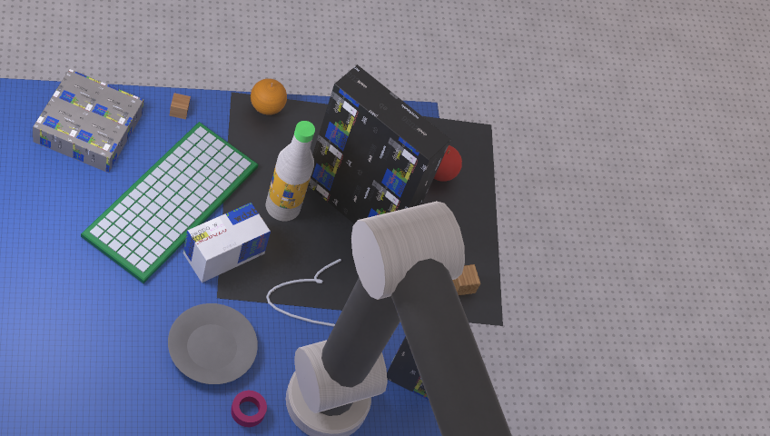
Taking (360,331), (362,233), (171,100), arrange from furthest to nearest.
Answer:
(171,100) > (360,331) > (362,233)

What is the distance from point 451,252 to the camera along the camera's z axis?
1623 millimetres

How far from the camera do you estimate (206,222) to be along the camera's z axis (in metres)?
2.129

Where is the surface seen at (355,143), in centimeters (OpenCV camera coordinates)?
(-4.7, -11.9, 212.3)

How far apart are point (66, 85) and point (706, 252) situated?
5.695ft

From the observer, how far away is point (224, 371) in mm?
2075

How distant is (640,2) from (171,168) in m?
1.890

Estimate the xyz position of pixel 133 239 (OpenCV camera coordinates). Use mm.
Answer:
(-406, 34, 2155)

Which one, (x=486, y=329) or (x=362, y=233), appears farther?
(x=486, y=329)

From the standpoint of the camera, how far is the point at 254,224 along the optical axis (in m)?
2.147

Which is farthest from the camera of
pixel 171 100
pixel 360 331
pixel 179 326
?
pixel 171 100

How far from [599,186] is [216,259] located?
4.850 feet

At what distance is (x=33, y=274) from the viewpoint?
2.101 m

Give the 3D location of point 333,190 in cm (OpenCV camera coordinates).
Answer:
(-8.7, -4.7, 225.2)

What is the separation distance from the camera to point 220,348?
2100mm

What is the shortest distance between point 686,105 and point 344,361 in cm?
194.0

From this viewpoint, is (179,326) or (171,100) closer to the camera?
(179,326)

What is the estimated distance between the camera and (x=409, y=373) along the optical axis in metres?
2.096

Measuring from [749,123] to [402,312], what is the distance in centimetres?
220.6

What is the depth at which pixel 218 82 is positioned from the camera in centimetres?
325.7

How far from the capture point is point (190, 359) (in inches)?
81.82

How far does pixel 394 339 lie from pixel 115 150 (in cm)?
55.6

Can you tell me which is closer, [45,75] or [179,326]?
[179,326]
